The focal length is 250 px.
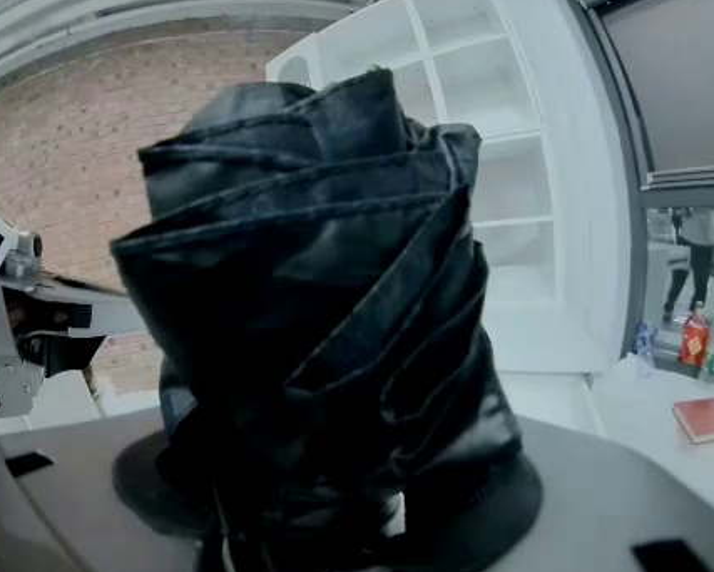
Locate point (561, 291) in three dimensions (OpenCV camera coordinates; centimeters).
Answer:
(60.9, 2.4, 66.1)

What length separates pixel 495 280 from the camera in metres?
0.925

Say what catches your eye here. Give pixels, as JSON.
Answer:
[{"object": "umbrella", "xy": [313, 383]}]

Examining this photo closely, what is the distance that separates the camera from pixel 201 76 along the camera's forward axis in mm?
963

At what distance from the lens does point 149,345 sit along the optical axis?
1072 mm

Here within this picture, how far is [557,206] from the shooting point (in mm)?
612

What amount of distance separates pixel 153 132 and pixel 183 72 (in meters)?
0.395

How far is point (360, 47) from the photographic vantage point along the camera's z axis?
2.843 ft

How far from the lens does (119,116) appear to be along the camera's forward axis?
0.820 metres

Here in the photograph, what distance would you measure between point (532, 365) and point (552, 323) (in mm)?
214

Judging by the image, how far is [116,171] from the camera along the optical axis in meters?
0.875

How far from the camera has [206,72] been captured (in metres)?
0.969

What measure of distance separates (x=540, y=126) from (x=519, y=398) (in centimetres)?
70.6

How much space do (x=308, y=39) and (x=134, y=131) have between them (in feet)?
3.244

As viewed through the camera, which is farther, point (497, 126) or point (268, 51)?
point (268, 51)

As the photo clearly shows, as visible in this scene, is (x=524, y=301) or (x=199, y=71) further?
(x=199, y=71)

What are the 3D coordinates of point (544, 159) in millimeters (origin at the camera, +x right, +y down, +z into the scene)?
(548, -351, 603)
